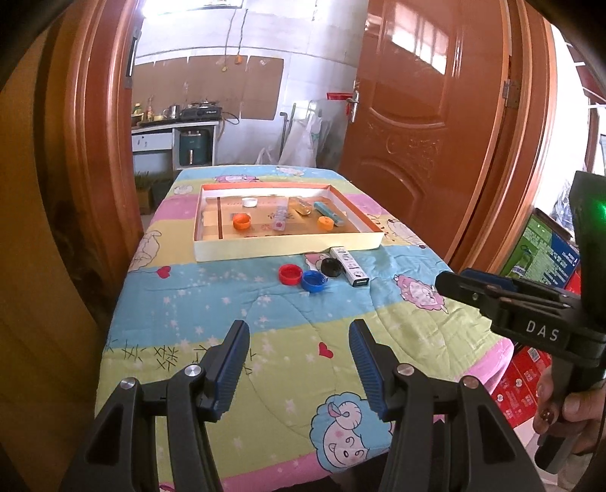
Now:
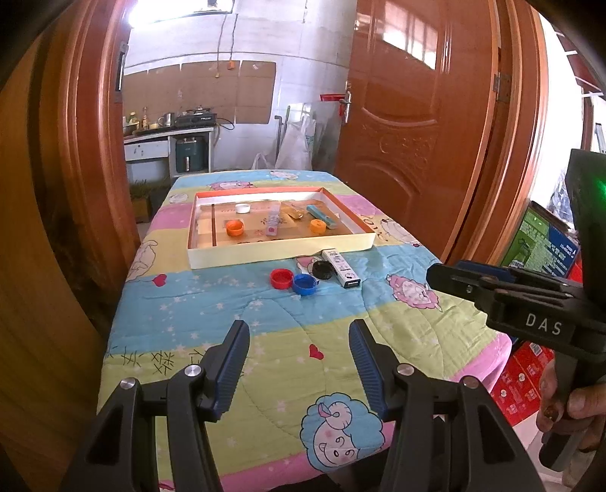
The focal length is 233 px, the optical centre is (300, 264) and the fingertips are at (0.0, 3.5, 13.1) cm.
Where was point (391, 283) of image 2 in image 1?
[398, 283]
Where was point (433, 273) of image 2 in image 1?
[442, 280]
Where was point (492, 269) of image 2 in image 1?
[496, 278]
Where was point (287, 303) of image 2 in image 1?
[296, 299]
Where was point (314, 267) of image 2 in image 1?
[322, 264]
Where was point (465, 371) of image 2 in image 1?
[470, 372]
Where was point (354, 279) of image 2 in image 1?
[363, 278]
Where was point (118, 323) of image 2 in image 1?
[119, 315]
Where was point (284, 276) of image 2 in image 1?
[293, 272]
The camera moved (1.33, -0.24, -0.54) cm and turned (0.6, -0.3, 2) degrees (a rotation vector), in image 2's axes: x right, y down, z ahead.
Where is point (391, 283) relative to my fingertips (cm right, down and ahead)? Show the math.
Same point in image 1: (398, 283)
Lens distortion: small
Without the rotation = (398, 283) rotated by (-0.6, 0.3, -2) degrees = (400, 282)
Parallax in x = 400 - 391 = 9 px, too small to triangulate
Depth by eye ≈ 32.4 cm
Right of the camera ≈ 13.3 cm
Down from the camera ≈ 2.8 cm
Offset = (right, down, depth) - fingertips = (13.3, 2.8, 32.4) - (0.0, 3.5, 13.1) = (13.3, -0.7, 19.3) cm
Is that point where the fingertips would close? no
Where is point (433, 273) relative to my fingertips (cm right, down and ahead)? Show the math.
Same point in image 1: (442, 280)
Lens distortion: too large to triangulate
Depth by eye ≈ 14.2 cm
Right of the camera ≈ 9.1 cm
Down from the camera ≈ 0.6 cm
Offset = (right, down, depth) - fingertips = (9.1, 0.6, 14.2) - (0.0, 3.5, 13.1) = (9.1, -2.9, 1.1) cm
Is that point where the fingertips would close? no
